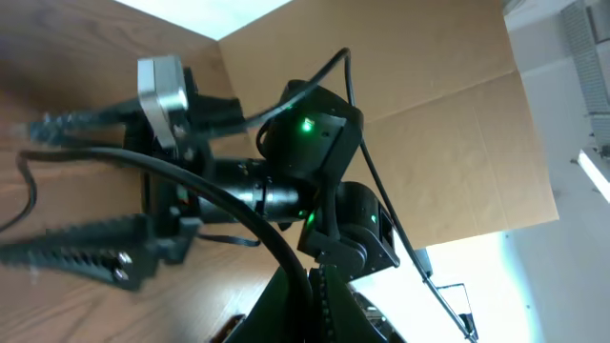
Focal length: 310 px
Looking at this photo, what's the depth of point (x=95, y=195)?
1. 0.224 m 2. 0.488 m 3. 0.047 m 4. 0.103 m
2
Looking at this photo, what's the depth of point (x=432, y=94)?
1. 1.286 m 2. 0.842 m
2
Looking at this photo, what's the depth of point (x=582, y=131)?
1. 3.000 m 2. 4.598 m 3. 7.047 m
1
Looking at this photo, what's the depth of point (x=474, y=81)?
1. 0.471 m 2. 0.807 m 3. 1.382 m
2
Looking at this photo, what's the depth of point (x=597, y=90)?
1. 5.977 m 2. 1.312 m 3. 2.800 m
3
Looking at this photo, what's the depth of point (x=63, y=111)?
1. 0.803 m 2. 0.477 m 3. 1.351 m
2
